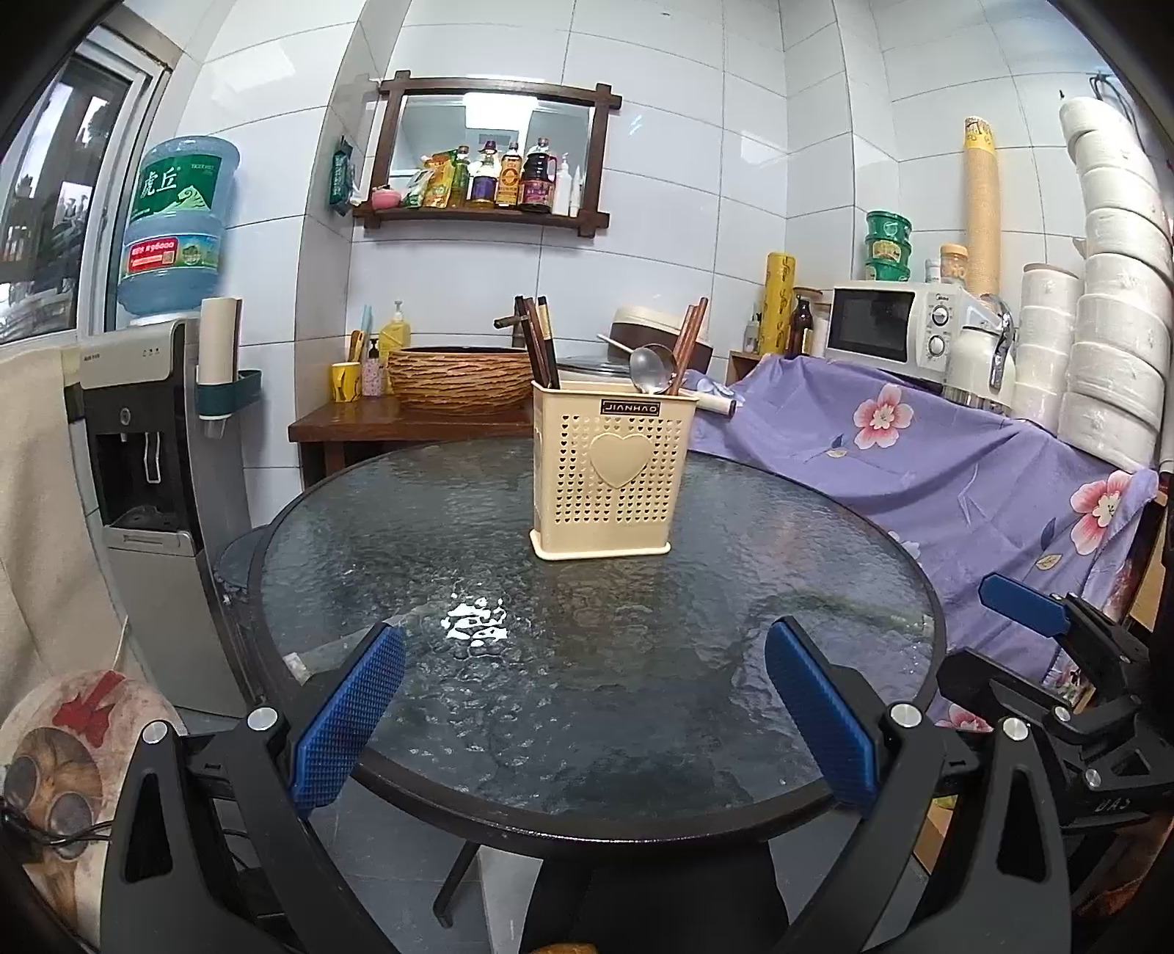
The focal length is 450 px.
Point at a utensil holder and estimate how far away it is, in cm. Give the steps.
Pixel: (609, 445)
Edge pixels: (534, 471), (681, 472)
Size in pixels = √((681 − 534)² + (472 − 471)²) = 147 px
Physical size ≈ 13.8 cm
Depth = focal length × physical size / size in pixels = 450 × 13.8 / 147 = 42.2 cm
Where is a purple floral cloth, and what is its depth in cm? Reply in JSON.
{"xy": [927, 494], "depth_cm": 67.1}
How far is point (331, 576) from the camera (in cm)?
34.6
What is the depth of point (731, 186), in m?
1.27
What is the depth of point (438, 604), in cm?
33.5
